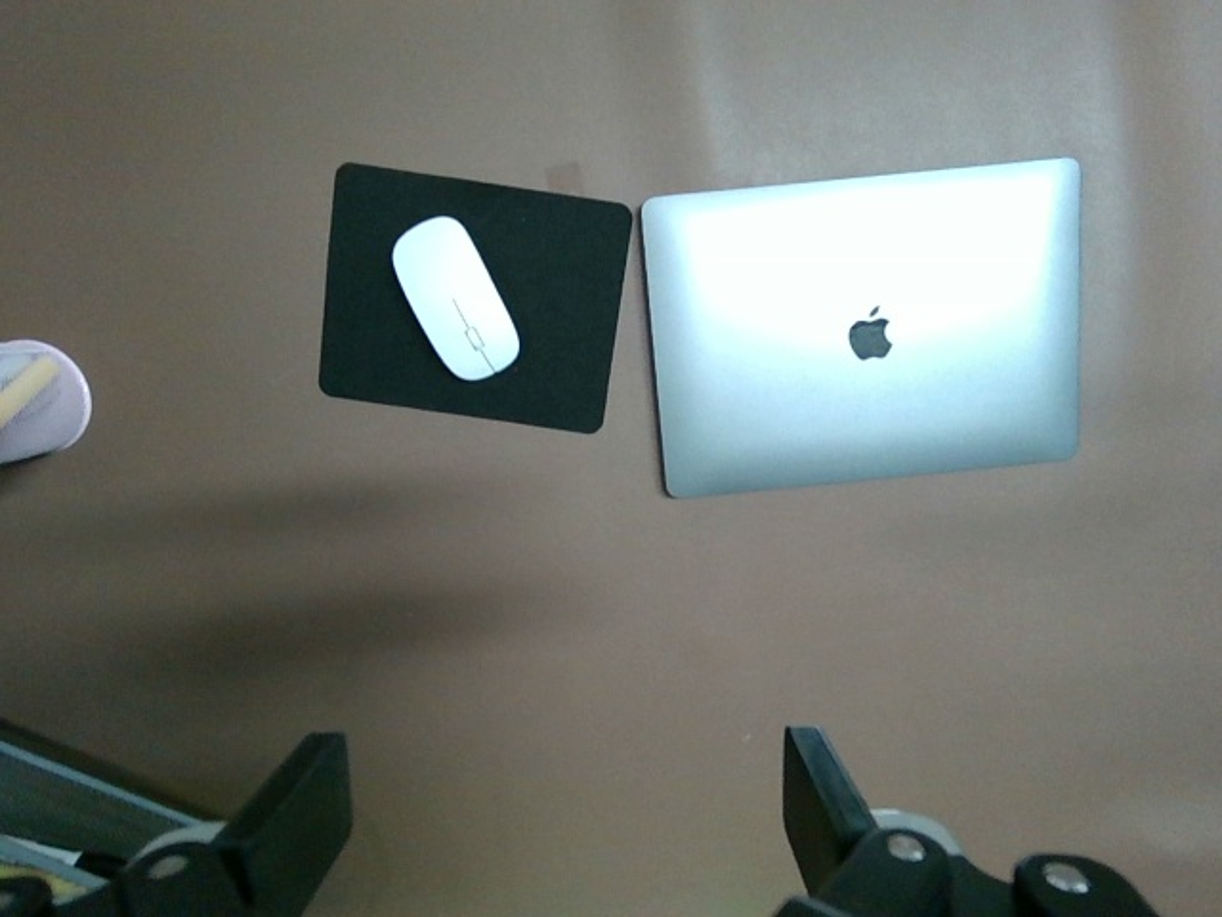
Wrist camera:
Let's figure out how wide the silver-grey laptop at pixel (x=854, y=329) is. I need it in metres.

0.210 m

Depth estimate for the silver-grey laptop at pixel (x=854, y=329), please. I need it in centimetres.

52.0 cm

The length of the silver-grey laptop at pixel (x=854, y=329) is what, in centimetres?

30.2 cm

